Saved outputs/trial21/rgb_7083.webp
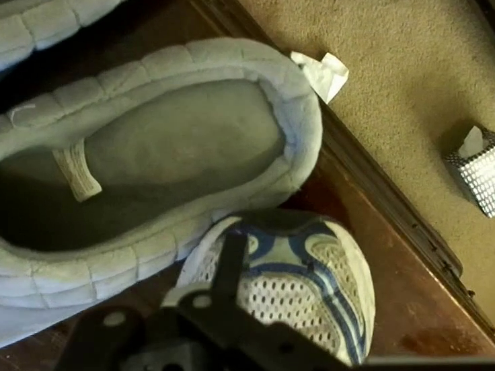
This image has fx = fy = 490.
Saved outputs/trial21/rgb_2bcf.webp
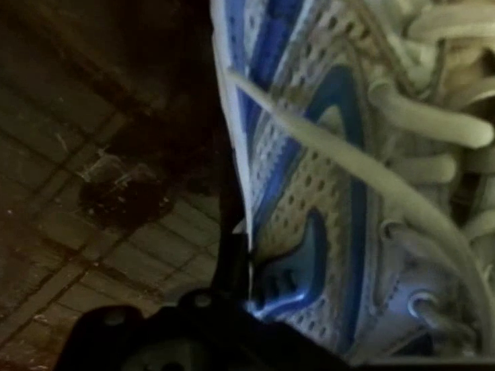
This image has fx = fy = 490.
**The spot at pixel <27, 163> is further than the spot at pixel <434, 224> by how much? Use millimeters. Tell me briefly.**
About 72 millimetres.

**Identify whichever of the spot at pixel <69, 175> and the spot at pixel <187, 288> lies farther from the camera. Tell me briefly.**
It would be the spot at pixel <187, 288>.

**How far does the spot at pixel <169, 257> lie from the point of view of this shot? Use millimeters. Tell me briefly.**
Maybe 221 millimetres.

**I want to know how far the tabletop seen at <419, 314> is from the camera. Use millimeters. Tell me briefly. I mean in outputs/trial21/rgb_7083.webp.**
The tabletop seen at <419, 314> sits about 288 millimetres away.

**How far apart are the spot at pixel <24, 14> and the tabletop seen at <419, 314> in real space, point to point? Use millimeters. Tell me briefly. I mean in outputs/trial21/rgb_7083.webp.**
roughly 253 millimetres

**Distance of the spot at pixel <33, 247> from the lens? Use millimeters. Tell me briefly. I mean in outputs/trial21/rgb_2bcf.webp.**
The depth is 207 millimetres.

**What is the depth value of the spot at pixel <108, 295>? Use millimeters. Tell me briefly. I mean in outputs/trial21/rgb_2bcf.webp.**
230 millimetres from the camera.

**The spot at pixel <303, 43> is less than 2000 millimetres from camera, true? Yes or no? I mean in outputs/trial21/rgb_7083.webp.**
Yes

